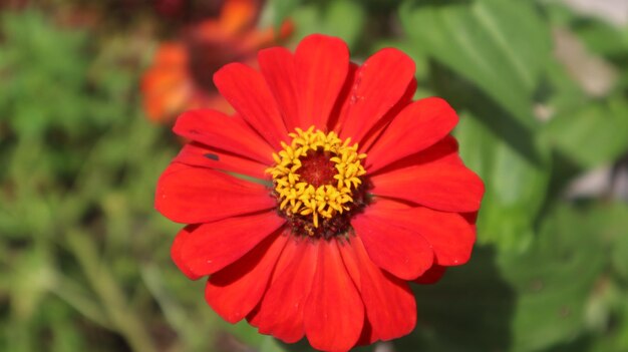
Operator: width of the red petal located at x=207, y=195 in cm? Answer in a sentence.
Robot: It's about 1.0 cm across.
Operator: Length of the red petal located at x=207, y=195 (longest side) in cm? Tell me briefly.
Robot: 2.3 cm end to end.
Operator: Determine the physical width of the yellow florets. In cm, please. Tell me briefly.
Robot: Around 1.9 cm, I'd say.
